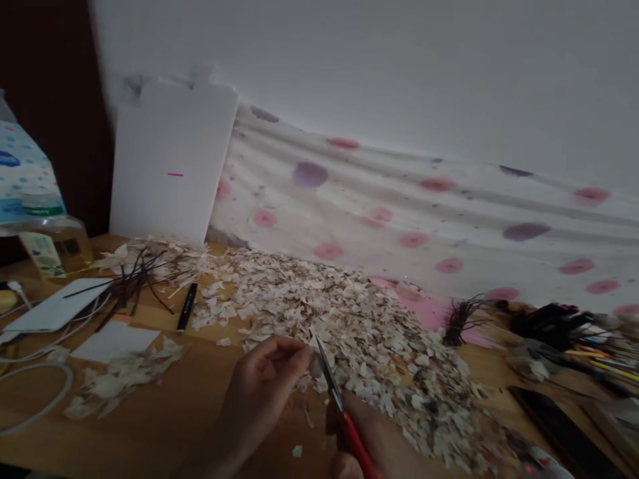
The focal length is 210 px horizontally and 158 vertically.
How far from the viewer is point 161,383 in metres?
0.270

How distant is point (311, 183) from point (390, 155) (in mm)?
206

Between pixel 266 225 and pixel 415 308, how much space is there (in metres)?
0.570

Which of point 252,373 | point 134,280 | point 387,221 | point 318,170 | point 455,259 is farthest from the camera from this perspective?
point 455,259

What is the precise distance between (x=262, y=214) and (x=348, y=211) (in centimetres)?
25.8

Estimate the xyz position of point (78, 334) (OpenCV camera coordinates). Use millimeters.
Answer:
(-396, 207, 293)

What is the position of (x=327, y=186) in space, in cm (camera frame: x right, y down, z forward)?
(1.9, -19.0, 57.9)

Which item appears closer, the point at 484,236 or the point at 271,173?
the point at 271,173

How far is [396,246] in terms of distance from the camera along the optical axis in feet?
2.301

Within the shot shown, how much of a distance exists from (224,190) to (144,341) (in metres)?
0.497

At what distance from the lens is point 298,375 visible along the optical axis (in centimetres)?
19.7

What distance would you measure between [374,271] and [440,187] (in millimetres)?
387

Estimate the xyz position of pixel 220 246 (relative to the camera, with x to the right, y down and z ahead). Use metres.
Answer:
(-0.346, 0.030, 0.694)

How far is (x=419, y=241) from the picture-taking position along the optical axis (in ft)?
2.252

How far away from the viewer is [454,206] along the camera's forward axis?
614mm

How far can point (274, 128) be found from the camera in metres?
0.485

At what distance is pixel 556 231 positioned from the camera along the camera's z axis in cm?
67.3

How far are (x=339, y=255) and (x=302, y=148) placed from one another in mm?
441

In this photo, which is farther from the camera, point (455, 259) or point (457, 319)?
point (455, 259)

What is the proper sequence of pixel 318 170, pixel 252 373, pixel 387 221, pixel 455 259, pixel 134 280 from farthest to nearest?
1. pixel 455 259
2. pixel 387 221
3. pixel 318 170
4. pixel 134 280
5. pixel 252 373

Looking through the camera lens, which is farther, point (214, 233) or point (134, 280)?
point (214, 233)

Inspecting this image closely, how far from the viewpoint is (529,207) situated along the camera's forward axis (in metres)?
0.617

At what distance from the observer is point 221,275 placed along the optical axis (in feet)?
1.738
